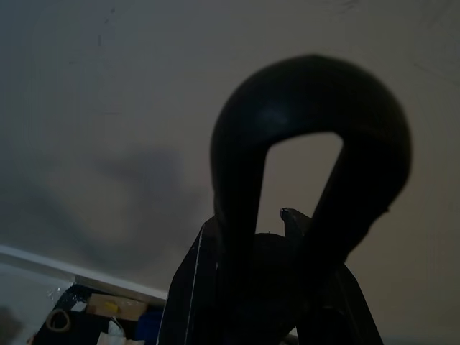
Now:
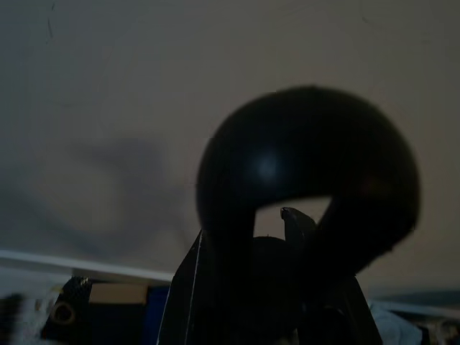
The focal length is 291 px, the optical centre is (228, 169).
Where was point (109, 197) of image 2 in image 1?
[125, 199]
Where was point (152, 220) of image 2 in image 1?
[162, 228]
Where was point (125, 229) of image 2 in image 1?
[134, 236]
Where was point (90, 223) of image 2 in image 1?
[102, 226]
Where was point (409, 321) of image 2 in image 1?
out of view
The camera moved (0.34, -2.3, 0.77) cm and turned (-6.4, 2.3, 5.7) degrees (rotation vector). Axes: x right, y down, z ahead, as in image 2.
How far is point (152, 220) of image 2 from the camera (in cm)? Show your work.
In image 1: (162, 228)
Lens distortion: small
Without the rotation = (162, 228) rotated by (6.4, -2.3, -5.7) degrees = (155, 202)
Parallax in y = 202 − 220 = -18 px
Pixels from centre = 202 − 169 = 33 px
Depth = (focal length × move down − pixels from centre × move ahead) ÷ parallax = (291 × (-2.3) − 33 × 0.77) ÷ (-18) = (-669.3 − 25.41) ÷ (-18) = -694.71 ÷ (-18) = 38.6 cm
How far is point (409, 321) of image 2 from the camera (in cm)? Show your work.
In image 1: out of view, so can't triangulate
Depth ≈ 52.5 cm
